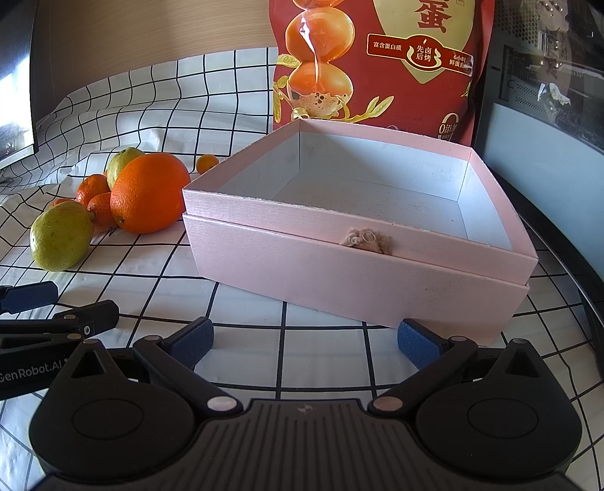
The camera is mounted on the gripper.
Operator: Which of these two is further from the camera: point (470, 213), point (211, 251)?
Robot: point (470, 213)
Operator: Depth estimate for point (471, 264), please.
Robot: 11.2cm
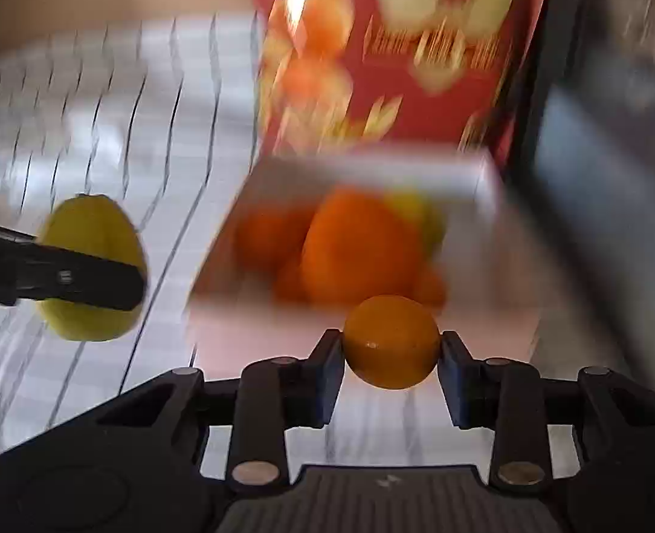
Operator: Which of these two is further from the camera: point (218, 461), point (59, 27)?
Robot: point (59, 27)
Operator: Depth estimate for point (488, 144), please.
Robot: 37.1cm
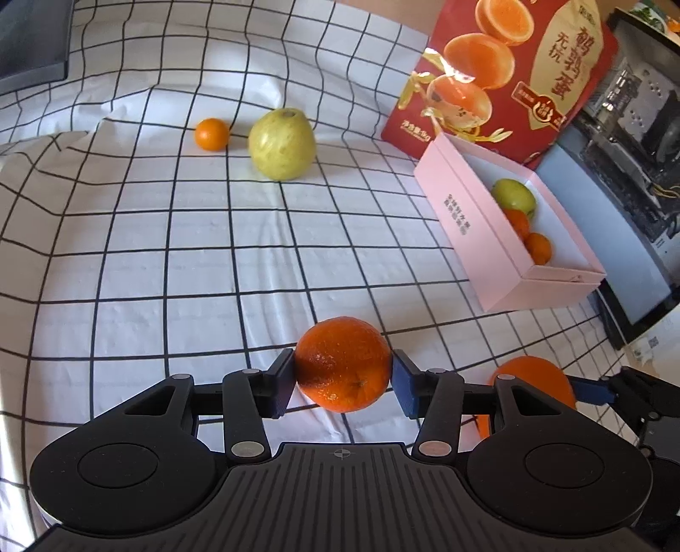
Operator: Which of these two is further from the camera: point (388, 250), point (470, 532)?
Robot: point (388, 250)
Operator: Depth estimate for point (239, 271), please.
Robot: 20.4cm
